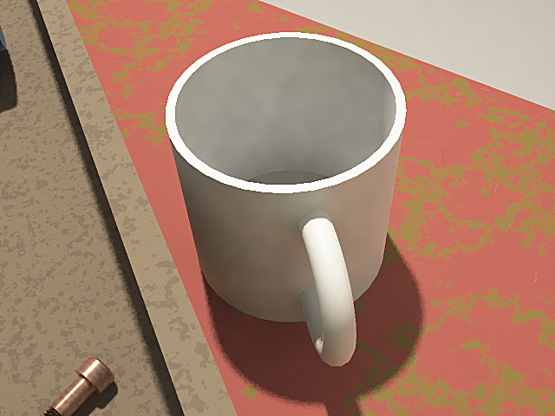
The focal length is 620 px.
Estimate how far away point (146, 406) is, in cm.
21.5
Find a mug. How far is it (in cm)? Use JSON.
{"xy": [290, 139], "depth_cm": 26.7}
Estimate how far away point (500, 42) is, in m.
1.618
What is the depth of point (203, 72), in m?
0.222
